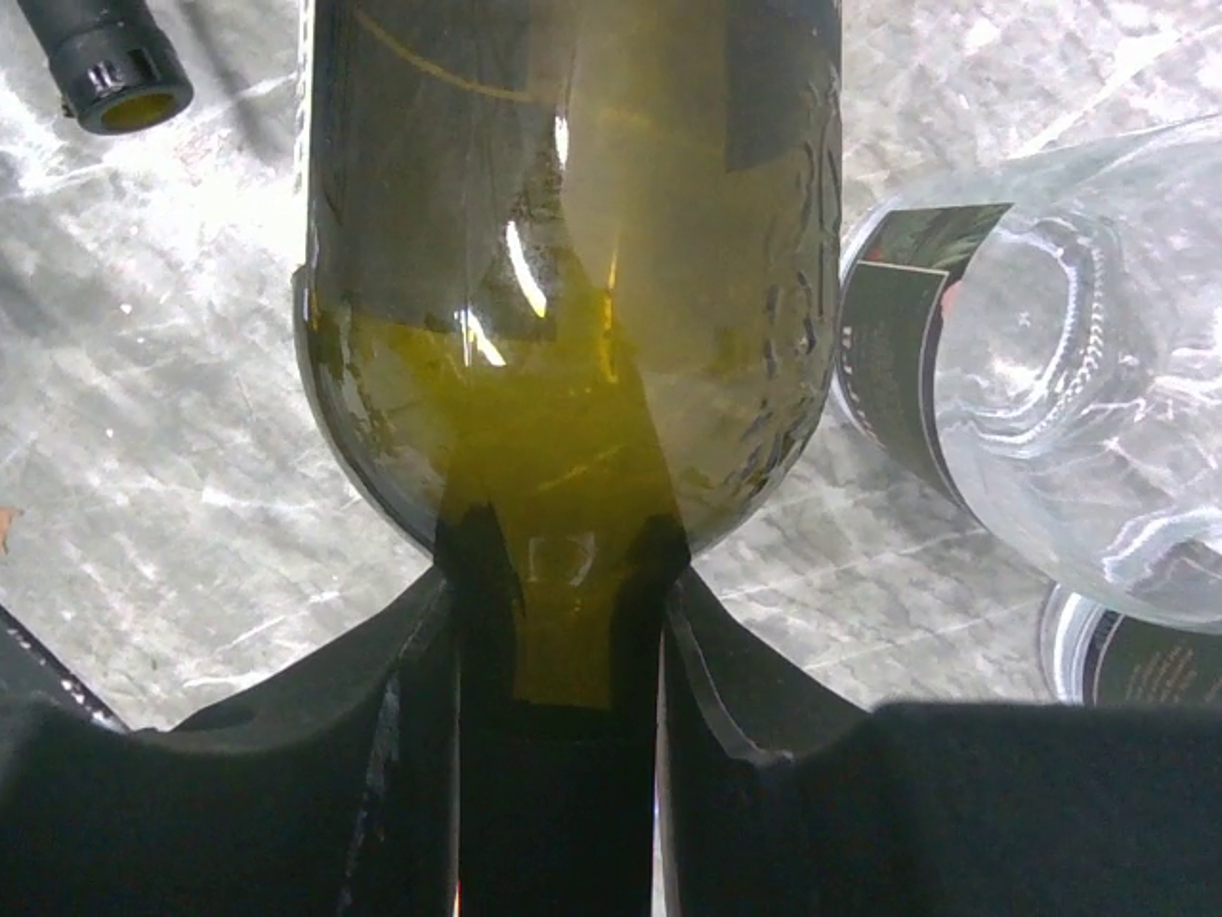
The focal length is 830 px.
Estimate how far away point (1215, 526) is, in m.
0.136
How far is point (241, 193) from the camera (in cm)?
26.7
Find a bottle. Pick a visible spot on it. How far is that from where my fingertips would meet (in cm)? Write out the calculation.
Where the fingertips would meet: pixel (567, 559), depth ≈ 14.9 cm
Bottle: pixel (1116, 339), depth ≈ 13.0 cm
Ahead = object depth - fingertip depth = 13.0 - 14.9 = -1.9 cm
Right of the fingertips ≈ 8.7 cm
Down from the fingertips ≈ -3.7 cm
Distance = √(ahead² + right² + down²) = √((-1.9)² + 8.7² + (-3.7)²) = 9.6 cm
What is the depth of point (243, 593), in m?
0.302
